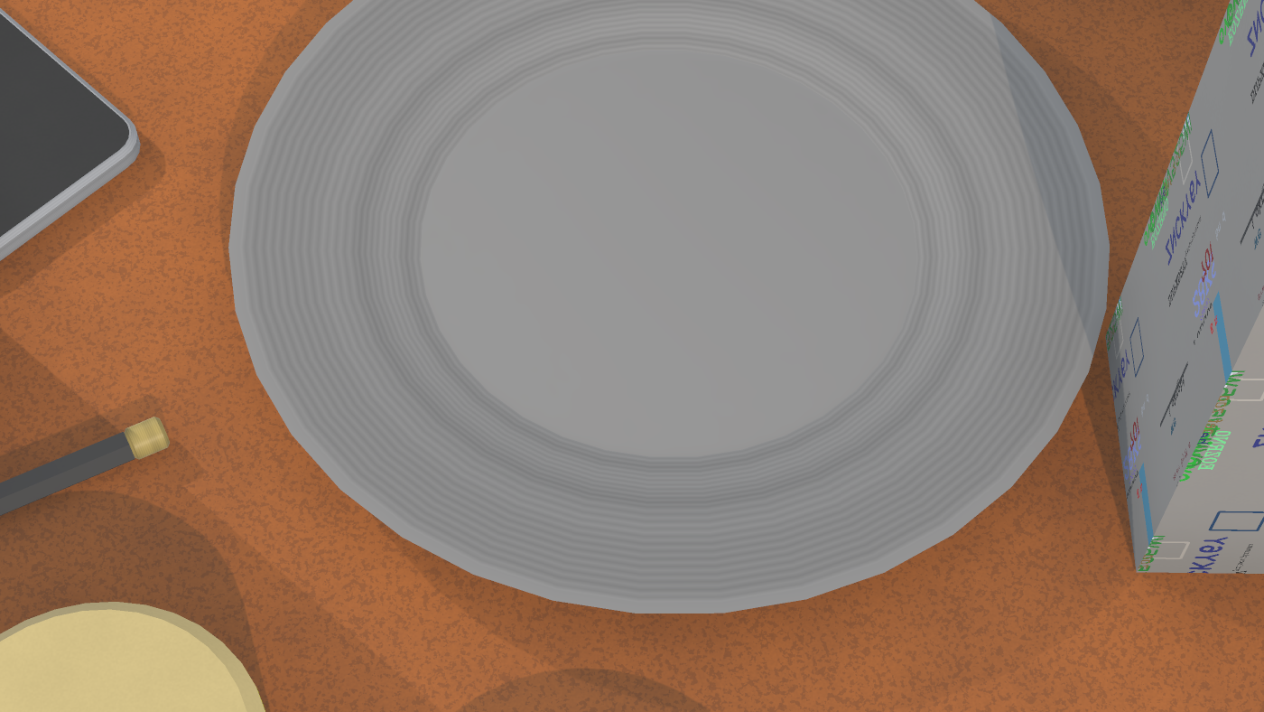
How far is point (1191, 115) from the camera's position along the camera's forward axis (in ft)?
1.695

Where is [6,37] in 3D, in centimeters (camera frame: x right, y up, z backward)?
(-18.9, 9.6, -64.8)

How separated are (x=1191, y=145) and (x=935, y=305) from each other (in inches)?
4.17

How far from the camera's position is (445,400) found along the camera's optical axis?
0.582 metres

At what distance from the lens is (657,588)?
0.545 metres

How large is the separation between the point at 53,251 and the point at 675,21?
0.198 meters

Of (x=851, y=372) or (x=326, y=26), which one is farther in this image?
(x=326, y=26)

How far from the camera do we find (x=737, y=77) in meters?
0.649

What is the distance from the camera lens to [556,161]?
0.631 m

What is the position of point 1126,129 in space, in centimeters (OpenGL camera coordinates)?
(14.9, 6.8, -64.5)

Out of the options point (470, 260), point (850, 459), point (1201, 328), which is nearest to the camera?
point (1201, 328)

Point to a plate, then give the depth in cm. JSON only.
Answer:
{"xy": [670, 284], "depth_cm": 60.8}

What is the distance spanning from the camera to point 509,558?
0.549 meters

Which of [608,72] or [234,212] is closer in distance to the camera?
[234,212]

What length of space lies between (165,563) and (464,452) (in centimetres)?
8.4

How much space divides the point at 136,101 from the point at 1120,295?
295 millimetres

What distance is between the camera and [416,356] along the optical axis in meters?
0.590

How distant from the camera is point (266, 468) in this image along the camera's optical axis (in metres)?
0.580
